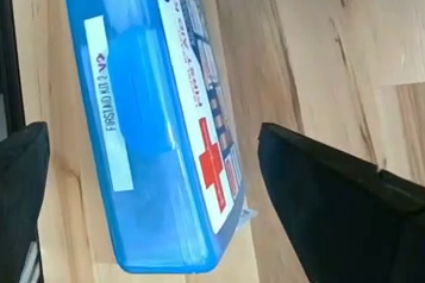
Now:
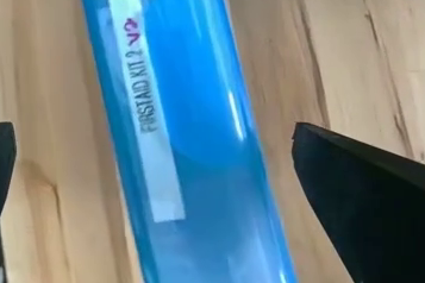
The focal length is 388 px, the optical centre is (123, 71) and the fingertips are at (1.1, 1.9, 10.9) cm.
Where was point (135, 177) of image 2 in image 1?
[102, 162]
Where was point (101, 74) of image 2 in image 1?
[83, 90]
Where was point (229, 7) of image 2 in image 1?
[219, 31]
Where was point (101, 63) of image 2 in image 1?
[83, 83]
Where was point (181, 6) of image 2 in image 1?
[132, 46]
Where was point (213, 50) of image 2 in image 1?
[154, 76]
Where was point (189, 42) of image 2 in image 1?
[137, 70]
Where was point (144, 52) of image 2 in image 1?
[108, 77]
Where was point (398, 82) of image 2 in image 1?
[363, 97]
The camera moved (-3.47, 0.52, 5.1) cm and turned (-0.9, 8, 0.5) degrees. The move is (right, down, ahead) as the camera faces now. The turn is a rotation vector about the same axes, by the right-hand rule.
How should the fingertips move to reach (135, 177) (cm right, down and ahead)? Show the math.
Same point in image 1: (102, 162)
Lens distortion: small
With the camera's turn undone = (102, 162) rotated by (0.9, -8, -0.5) degrees = (48, 158)
Shift in x = 48 - 135 = -87 px
Pixels from centre = 48 - 123 = -75 px
Depth = (focal length * move right - pixels from centre * move ahead) / shift = (388 * (-3.47) - (-75) * 5.1) / (-87) = (-1346.36 - (-382.5)) / (-87) = -963.86 / (-87) = 11.1 cm
Right of the camera = (x - centre x) * depth / focal length = (135 - 123) * 11.1 / 388 = 0.3 cm
Down from the camera = (y - centre y) * depth / focal length = (177 - 71) * 11.1 / 388 = 3.0 cm
Offset = (right, down, depth) - fingertips = (0.3, 3.0, 11.1) - (1.1, 1.9, 10.9) = (-0.8, 1.1, 0.2) cm
Is that point where the fingertips would close? maybe
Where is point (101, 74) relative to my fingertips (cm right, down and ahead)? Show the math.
Same point in image 1: (83, 90)
Lens distortion: small
With the camera's turn undone = (83, 90) rotated by (0.9, -8, -0.5) degrees = (27, 85)
Shift in x = 27 - 101 = -74 px
Pixels from centre = 27 - 123 = -96 px
Depth = (focal length * move right - pixels from centre * move ahead) / shift = (388 * (-3.47) - (-96) * 5.1) / (-74) = (-1346.36 - (-489.6)) / (-74) = -856.76 / (-74) = 11.6 cm
Right of the camera = (x - centre x) * depth / focal length = (101 - 123) * 11.6 / 388 = -0.7 cm
Down from the camera = (y - centre y) * depth / focal length = (74 - 71) * 11.6 / 388 = 0.1 cm
Offset = (right, down, depth) - fingertips = (-0.7, 0.1, 11.6) - (1.1, 1.9, 10.9) = (-1.8, -1.8, 0.7) cm
Is that point where the fingertips would close? maybe
